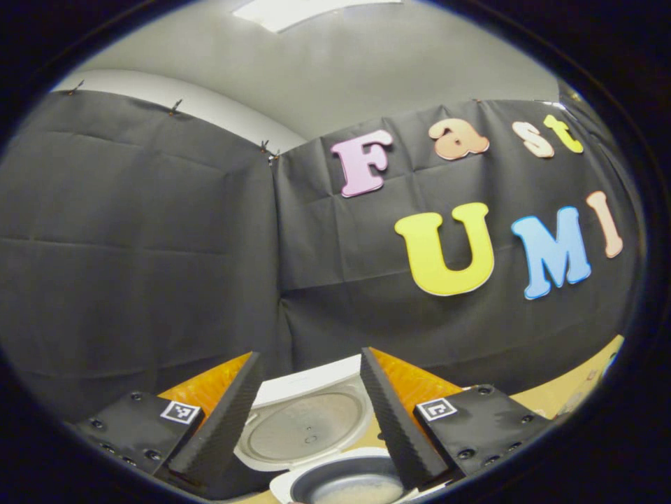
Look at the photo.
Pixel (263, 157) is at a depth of 122.1 centimetres.
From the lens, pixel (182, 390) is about 7.1 centimetres away.
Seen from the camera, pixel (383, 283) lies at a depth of 78.9 centimetres.
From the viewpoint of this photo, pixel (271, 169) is 125.2 centimetres away.
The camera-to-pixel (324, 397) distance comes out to 23.4 centimetres.
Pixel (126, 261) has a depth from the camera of 42.4 centimetres.
